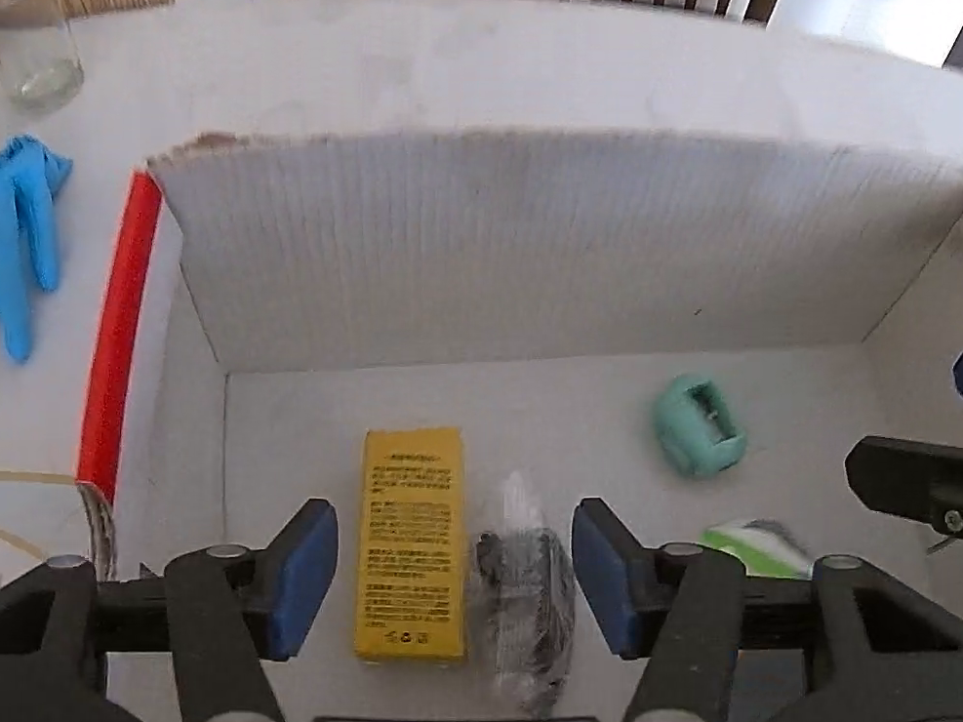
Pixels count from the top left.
Q: Confirm or deny: the yellow carton is wider than 6 centimetres. True or false?
A: False.
Q: Tell me the distance between the yellow carton @ 412,472 and the box @ 509,287.
A: 7.0 centimetres.
